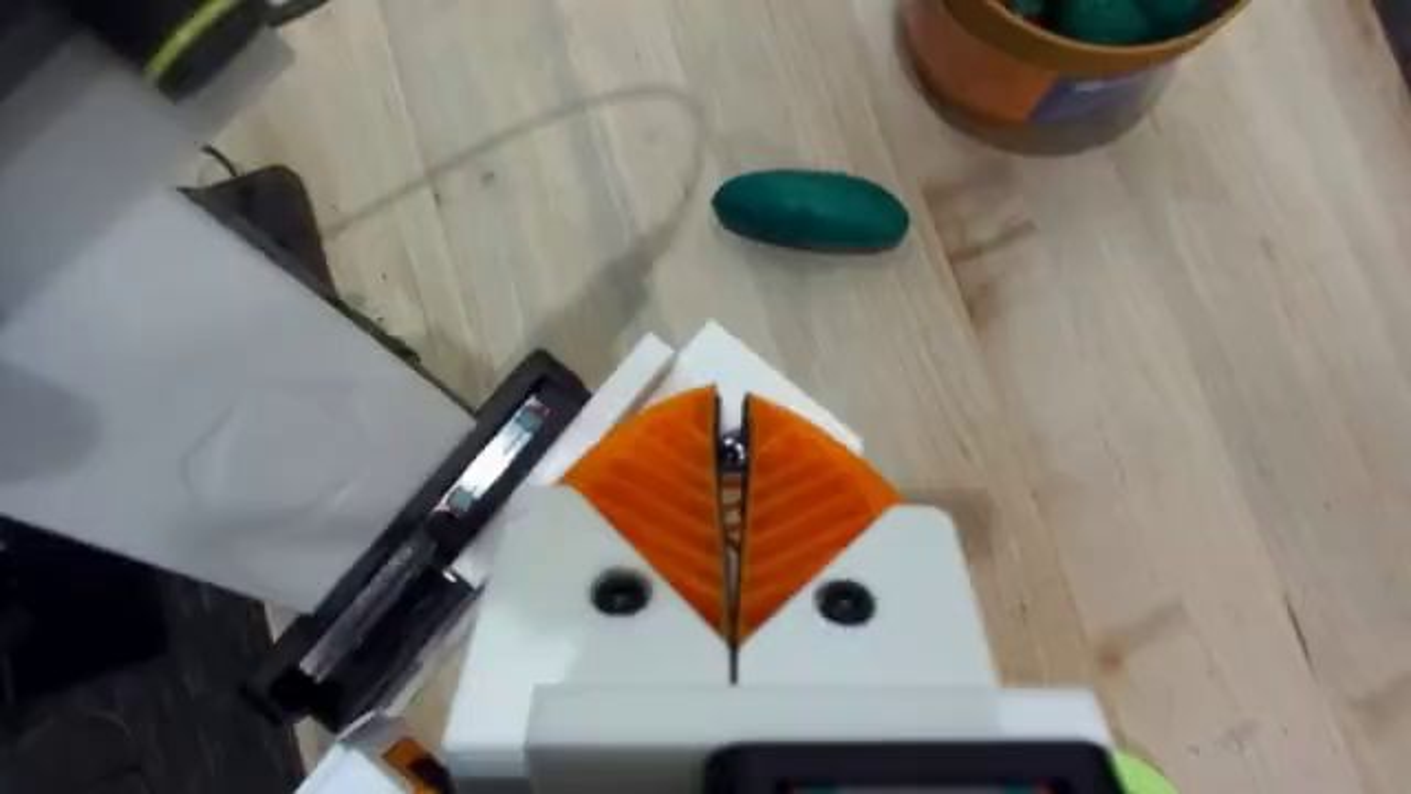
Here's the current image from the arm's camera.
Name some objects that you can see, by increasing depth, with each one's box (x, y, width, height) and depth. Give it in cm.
1. orange plastic container: [902, 0, 346, 132], 34.3 cm
2. dark green oval object: [712, 170, 196, 84], 37.2 cm

